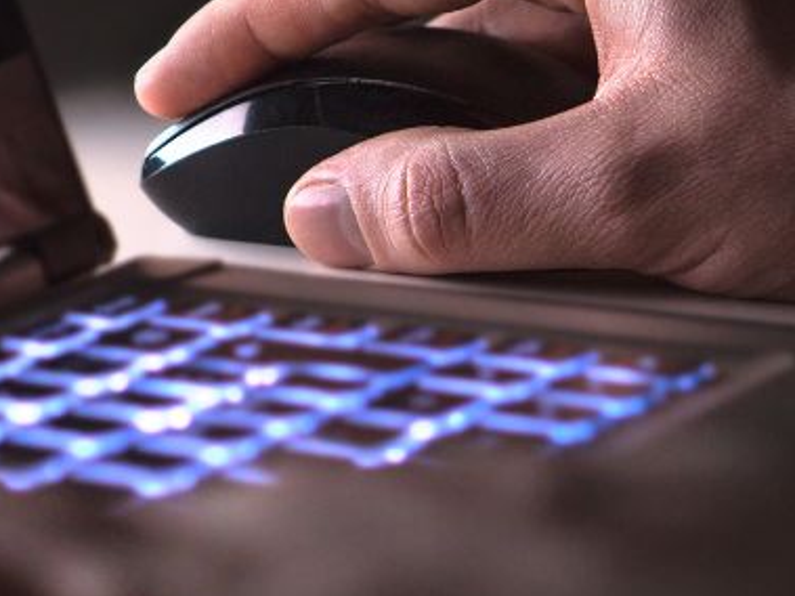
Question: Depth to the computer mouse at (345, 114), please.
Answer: 62.8 centimetres

